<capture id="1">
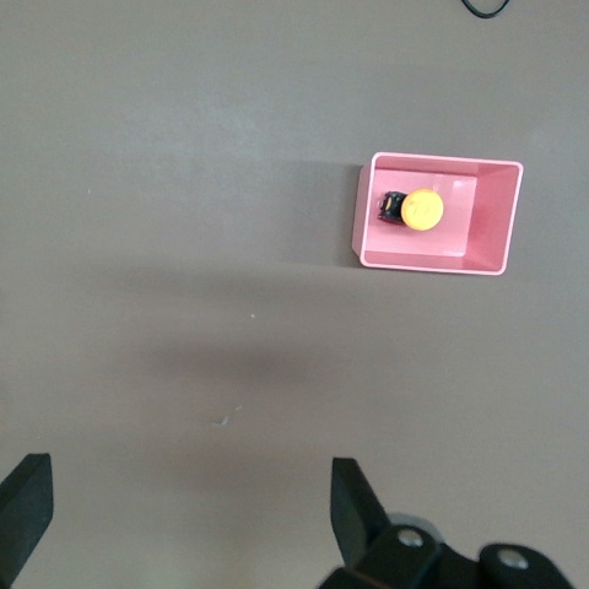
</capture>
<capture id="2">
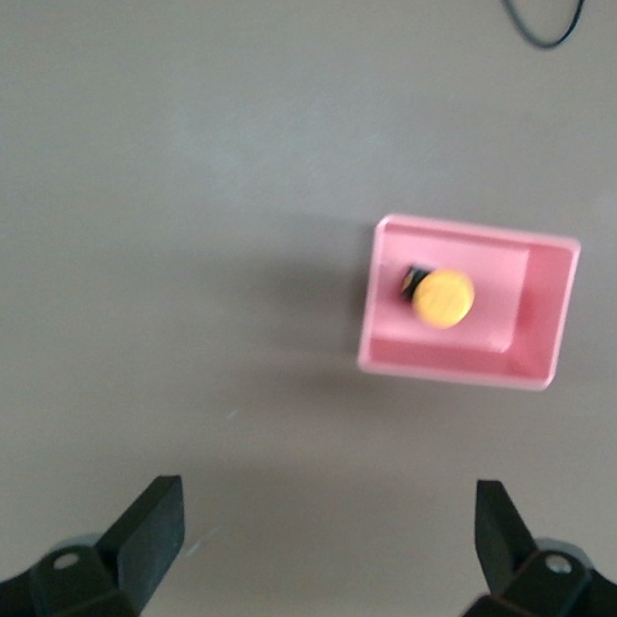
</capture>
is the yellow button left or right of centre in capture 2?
Right
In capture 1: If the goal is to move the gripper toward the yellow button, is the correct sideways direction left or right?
Right
